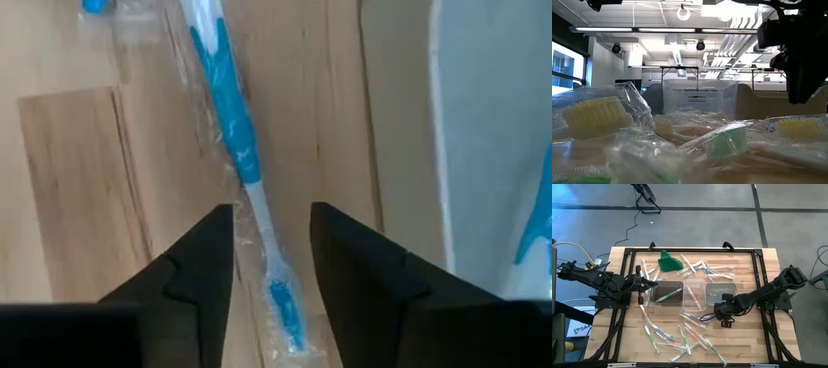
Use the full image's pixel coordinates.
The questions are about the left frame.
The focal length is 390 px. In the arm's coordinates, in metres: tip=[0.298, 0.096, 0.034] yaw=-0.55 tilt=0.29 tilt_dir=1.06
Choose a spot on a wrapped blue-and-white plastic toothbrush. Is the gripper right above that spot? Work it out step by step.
Wrapped blue-and-white plastic toothbrush: at (232, 124)
Going straight down, the gripper lands at: (270, 190)
Error right in the image ≈ -0.014 m
Error up in the image ≈ 0.025 m
Image right, in the arm's axes = (cos(yaw), sin(yaw)) = (cos(-0.55), sin(-0.55)) = (0.853, -0.523)
Image up, in the arm's axes = (-sin(yaw), cos(yaw)) = (0.523, 0.853)
Move = error right * image right + error up * image up = -0.014 * (0.853, -0.523) + 0.025 * (0.523, 0.853) = (0.001, 0.029) m
Target = tip + move = (0.298, 0.096) + (0.001, 0.029) = (0.299, 0.125) m
Length of the move = sqrt(0.001^2 + 0.029^2) = 0.029 m
Lined up (within 0.02 m)? 0.029 >= 0.02, so no
